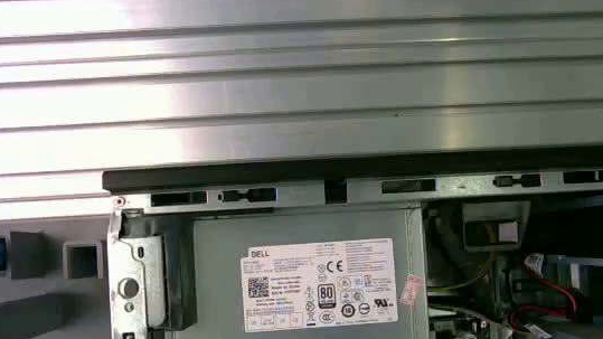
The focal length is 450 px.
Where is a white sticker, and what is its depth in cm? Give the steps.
Location: (330, 283)
Edges: (243, 290), (394, 280)
Apparent span = √((394 - 243)² + (290 - 280)²) = 151 px
Physical span ≈ 7.6 cm
Depth = focal length · physical span / apparent span = 450 · 7.6 / 151 = 22.6 cm
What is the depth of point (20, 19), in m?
0.38
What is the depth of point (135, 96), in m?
0.38
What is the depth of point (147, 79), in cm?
38.2
